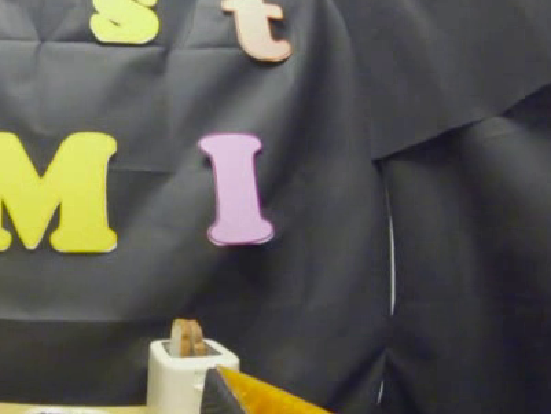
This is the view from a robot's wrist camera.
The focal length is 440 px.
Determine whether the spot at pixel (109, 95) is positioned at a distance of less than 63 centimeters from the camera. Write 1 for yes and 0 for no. 0
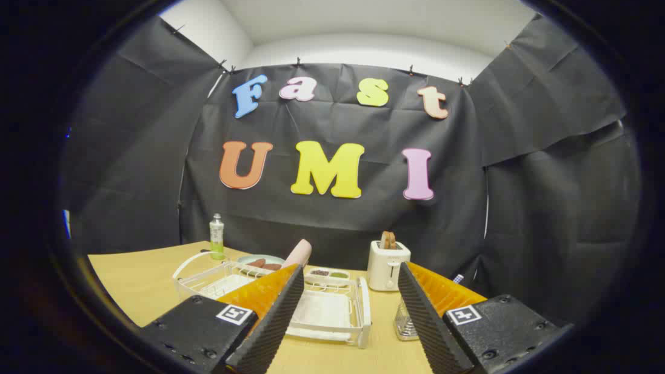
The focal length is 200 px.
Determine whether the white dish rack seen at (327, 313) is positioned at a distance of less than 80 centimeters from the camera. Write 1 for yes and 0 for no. 1
